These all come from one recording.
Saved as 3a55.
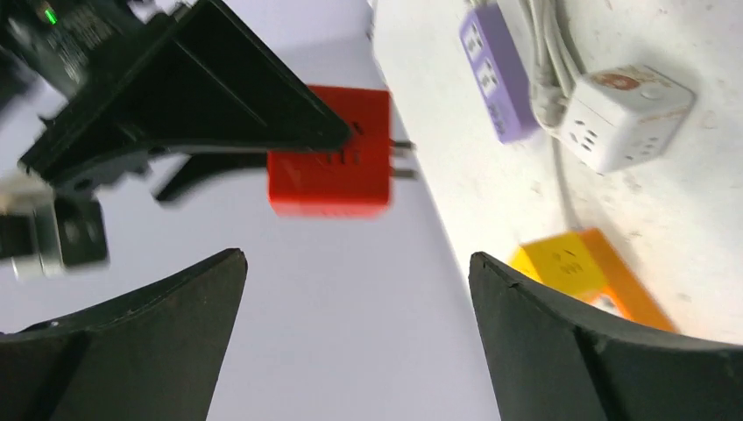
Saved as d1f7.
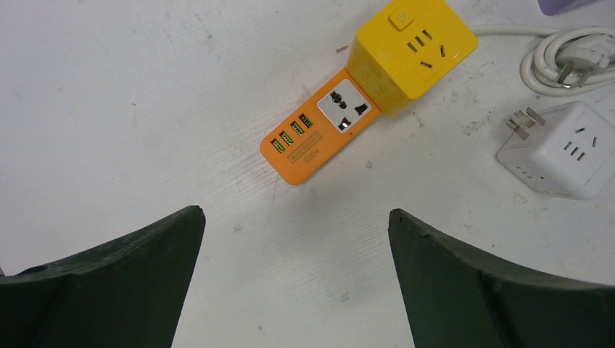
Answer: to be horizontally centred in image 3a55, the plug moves left.
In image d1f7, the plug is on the right.
